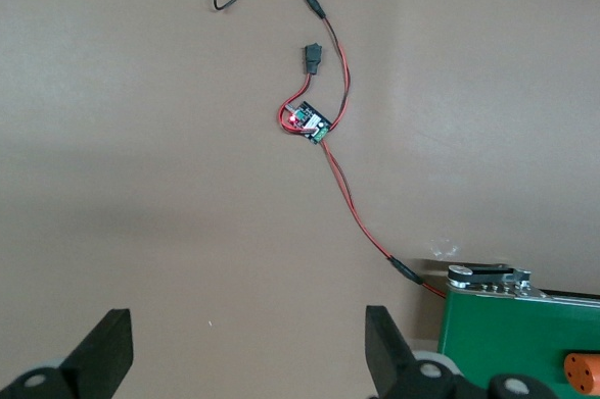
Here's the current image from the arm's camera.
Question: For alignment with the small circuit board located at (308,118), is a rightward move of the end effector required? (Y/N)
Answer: Y

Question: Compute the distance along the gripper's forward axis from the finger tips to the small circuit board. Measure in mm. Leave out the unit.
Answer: 365

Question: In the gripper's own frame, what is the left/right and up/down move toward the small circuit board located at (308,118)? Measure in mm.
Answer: 52 to the right, 93 up

